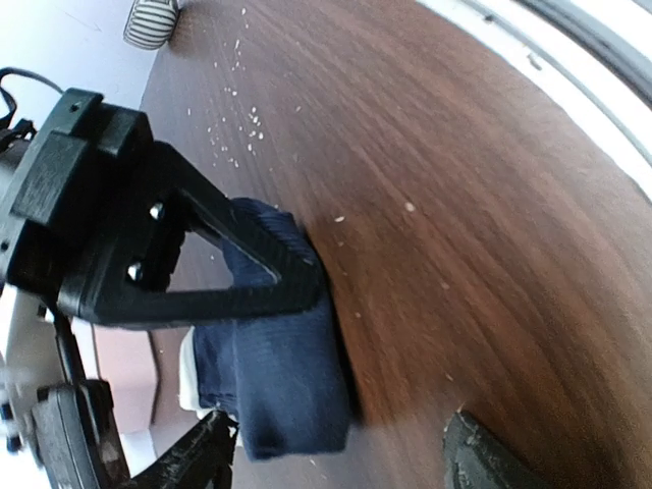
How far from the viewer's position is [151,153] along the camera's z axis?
0.10 meters

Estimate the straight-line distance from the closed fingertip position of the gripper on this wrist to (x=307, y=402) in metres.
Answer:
0.02

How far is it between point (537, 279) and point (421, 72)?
0.254 ft

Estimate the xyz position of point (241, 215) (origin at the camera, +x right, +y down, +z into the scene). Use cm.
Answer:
(-3.3, -1.4, 11.8)

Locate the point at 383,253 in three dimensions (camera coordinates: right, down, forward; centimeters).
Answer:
(1.7, -0.1, 11.8)

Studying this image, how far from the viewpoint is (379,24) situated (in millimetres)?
118

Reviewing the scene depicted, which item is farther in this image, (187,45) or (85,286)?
(187,45)

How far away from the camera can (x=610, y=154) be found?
63 millimetres

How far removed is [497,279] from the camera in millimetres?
87

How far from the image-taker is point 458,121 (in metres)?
0.10

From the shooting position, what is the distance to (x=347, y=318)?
5.14 inches

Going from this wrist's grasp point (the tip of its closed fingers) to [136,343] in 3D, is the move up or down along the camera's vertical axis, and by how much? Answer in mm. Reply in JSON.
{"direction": "down", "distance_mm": 67}

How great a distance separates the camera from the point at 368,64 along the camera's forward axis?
0.12m

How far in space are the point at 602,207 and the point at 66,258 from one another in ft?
0.50

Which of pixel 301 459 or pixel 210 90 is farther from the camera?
pixel 210 90

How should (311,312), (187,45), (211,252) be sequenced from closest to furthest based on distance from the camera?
(311,312) → (211,252) → (187,45)

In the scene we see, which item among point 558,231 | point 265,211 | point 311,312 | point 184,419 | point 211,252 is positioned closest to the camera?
point 558,231

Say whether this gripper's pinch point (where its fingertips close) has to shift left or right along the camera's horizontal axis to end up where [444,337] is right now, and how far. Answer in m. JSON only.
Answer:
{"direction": "right", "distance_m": 0.032}

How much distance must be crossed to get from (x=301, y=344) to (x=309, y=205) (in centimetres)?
6.2

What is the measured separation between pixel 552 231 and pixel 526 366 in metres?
0.04

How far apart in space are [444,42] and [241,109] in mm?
148

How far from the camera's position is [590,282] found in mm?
68

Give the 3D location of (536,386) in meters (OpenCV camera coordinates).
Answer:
(0.054, 0.035, 0.077)

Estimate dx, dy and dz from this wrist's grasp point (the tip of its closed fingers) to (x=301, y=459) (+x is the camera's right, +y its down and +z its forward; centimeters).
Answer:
(-1.9, 5.3, 6.2)

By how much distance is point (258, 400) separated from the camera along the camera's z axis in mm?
109

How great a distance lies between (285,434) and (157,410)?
427mm

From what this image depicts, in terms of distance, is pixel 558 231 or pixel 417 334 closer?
pixel 558 231
